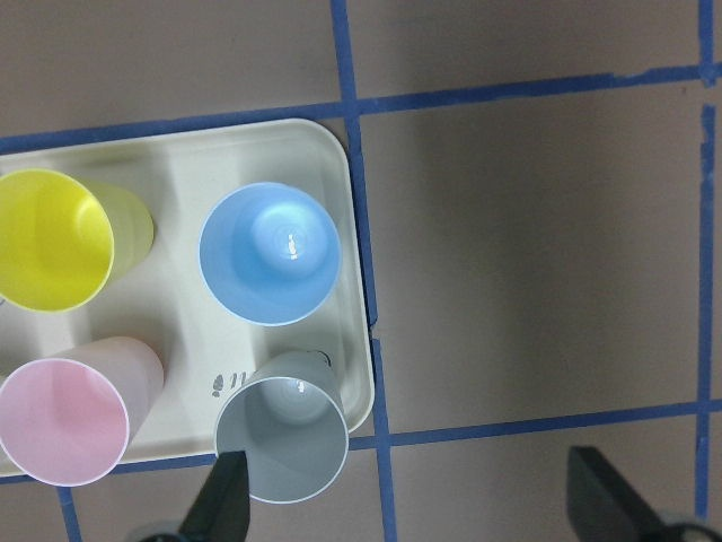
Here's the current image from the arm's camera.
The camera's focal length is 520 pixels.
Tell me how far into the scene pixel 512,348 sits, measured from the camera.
378 mm.
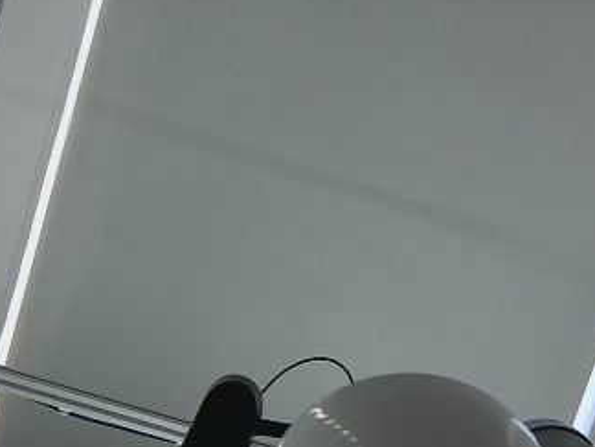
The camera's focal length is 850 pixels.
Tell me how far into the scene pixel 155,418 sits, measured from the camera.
1318 mm.
